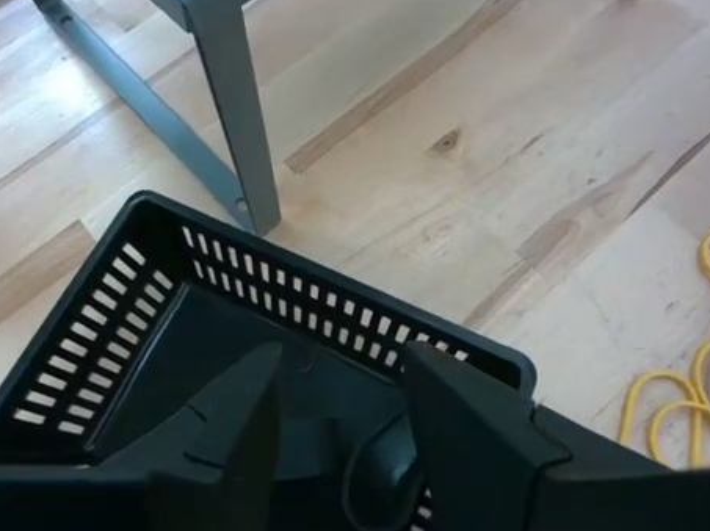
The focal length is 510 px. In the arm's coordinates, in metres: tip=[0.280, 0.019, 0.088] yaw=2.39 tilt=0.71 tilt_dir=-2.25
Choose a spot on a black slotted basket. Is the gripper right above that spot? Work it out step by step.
Black slotted basket: at (264, 321)
Going straight down, the gripper lands at: (341, 408)
Error right in the image: about -0.033 m
Error up in the image: about 0.036 m
Image right, in the arm's axes = (cos(yaw), sin(yaw)) = (cos(2.39), sin(2.39)) = (-0.731, 0.683)
Image up, in the arm's axes = (-sin(yaw), cos(yaw)) = (-0.683, -0.731)
Move = error right * image right + error up * image up = -0.033 * (-0.731, 0.683) + 0.036 * (-0.683, -0.731) = (0.000, -0.049) m
Goal = tip + move = (0.280, 0.019) + (0.000, -0.049) = (0.280, -0.030) m
Distance to move = sqrt(0.000^2 + (-0.049)^2) = 0.049 m
Lined up (within 0.02 m)? 0.049 >= 0.02, so no
